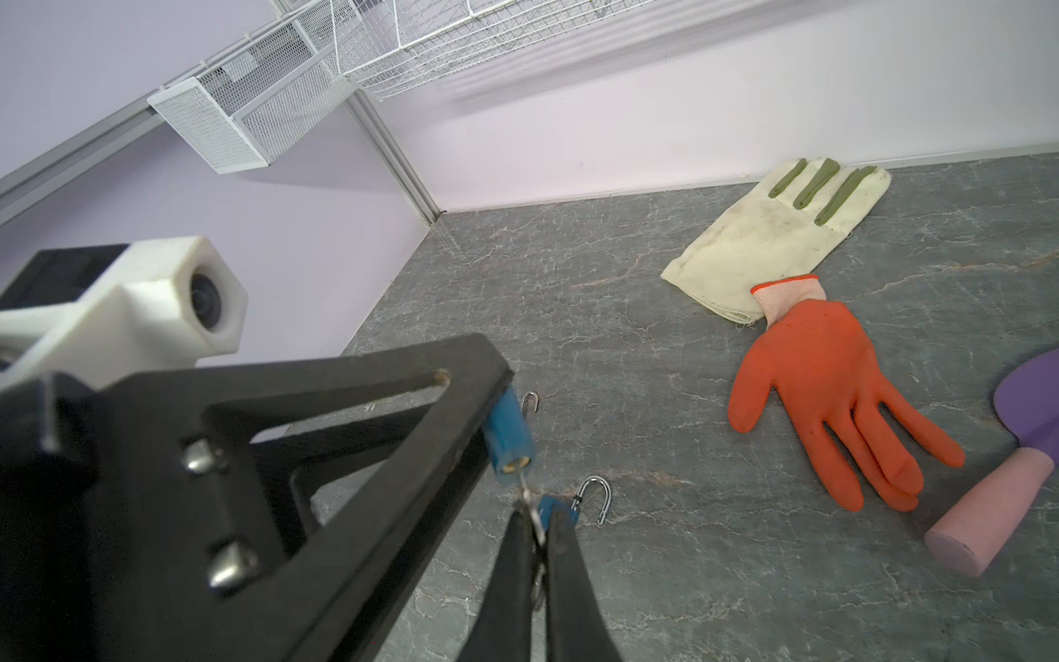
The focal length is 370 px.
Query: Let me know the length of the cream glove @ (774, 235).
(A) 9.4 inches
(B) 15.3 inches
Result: (A) 9.4 inches
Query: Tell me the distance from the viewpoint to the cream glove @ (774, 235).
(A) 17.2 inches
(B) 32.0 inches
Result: (A) 17.2 inches
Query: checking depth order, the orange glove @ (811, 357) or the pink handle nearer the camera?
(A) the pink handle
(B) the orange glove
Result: (A) the pink handle
